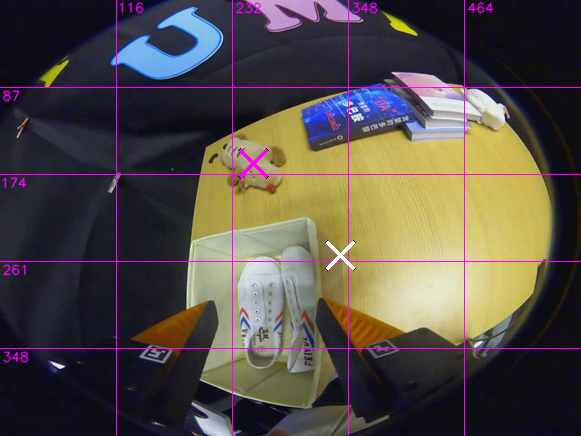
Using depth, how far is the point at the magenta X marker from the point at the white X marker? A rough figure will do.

30 cm

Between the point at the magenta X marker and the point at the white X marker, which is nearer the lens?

The point at the white X marker

